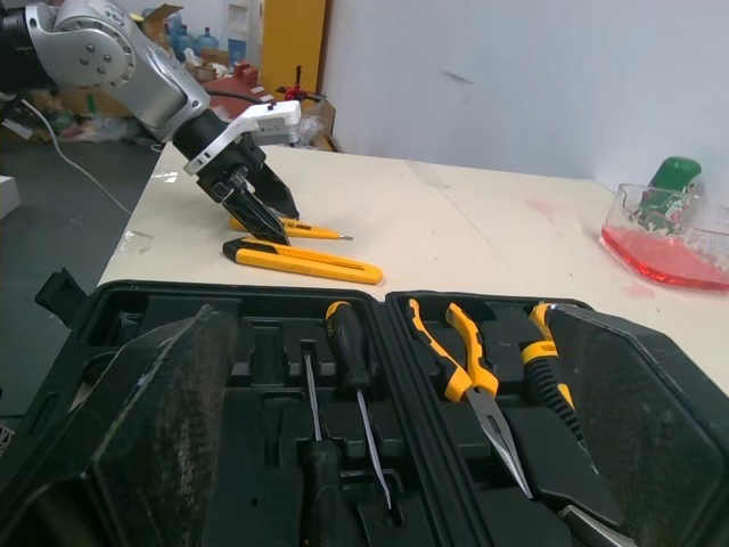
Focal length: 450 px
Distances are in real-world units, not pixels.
Please estimate how far the spot at x=384, y=512 lies from the spot at x=483, y=473. Use a full sentence.
The direct distance between the spot at x=384, y=512 and the spot at x=483, y=473 works out to 6.1 centimeters.
The spot at x=483, y=473 or the spot at x=154, y=195: which one is nearer the camera? Use a full sentence.
For the spot at x=483, y=473 versus the spot at x=154, y=195, closer to the camera is the spot at x=483, y=473.
Estimate how far the spot at x=202, y=435 lies from the spot at x=154, y=195 in the physical scene. Use a full sentence.
Measured in 3D, the distance from the spot at x=154, y=195 to the spot at x=202, y=435 is 45.9 centimeters.
Which is closer to where the photo was taken from, the spot at x=703, y=180 or the spot at x=127, y=243? Use a full sentence.
Looking at the spot at x=703, y=180 and the spot at x=127, y=243, what sits nearer the lens is the spot at x=127, y=243.
